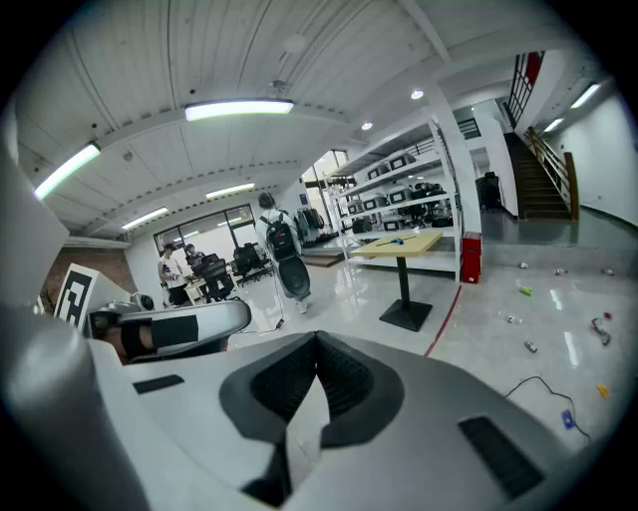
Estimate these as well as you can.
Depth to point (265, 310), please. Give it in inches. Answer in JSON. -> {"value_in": 93.6}
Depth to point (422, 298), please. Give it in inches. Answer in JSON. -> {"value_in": 56.2}
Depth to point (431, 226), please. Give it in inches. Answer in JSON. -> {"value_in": 68.0}
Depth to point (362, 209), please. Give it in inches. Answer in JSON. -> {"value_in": 98.3}
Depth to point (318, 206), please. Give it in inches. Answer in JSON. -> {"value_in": 262.4}
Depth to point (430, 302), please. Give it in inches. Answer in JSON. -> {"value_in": 52.0}
